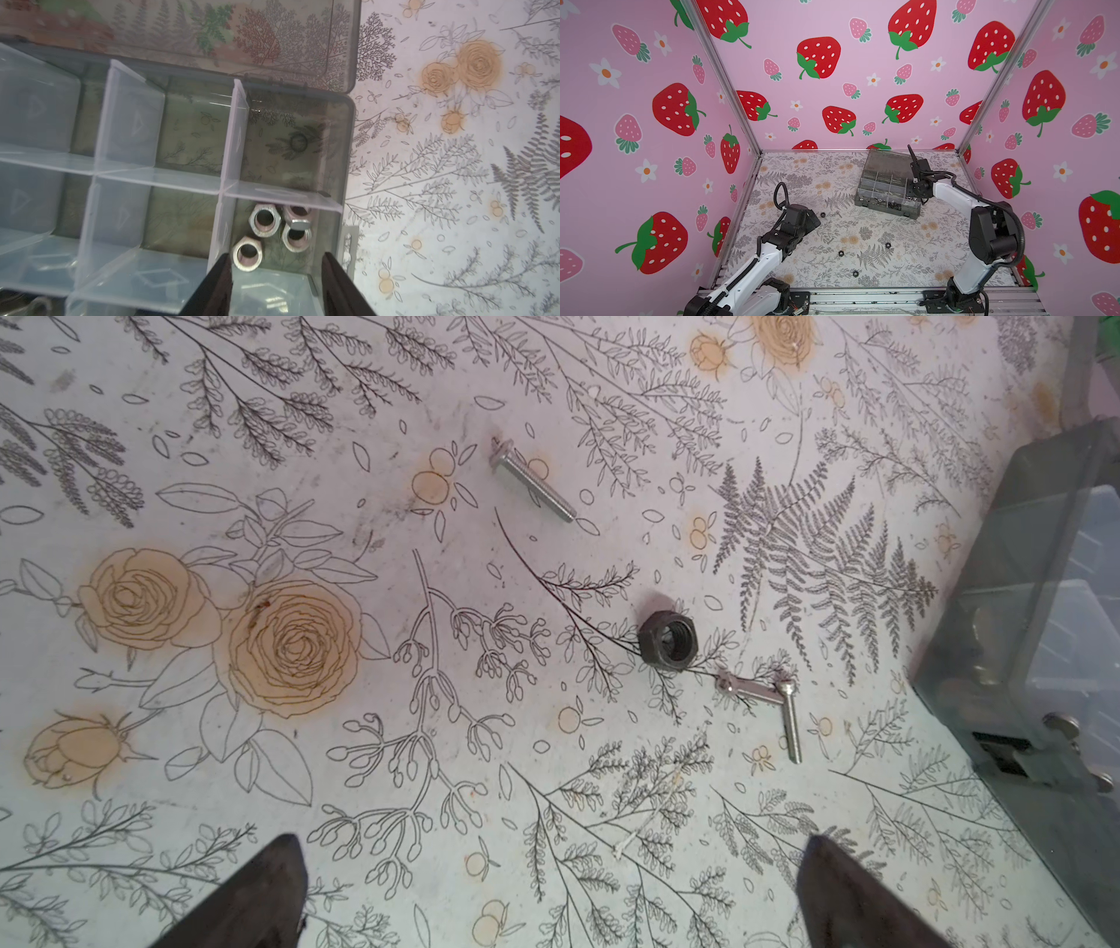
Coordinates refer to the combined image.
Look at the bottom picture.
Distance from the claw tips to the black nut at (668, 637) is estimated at 119 mm.
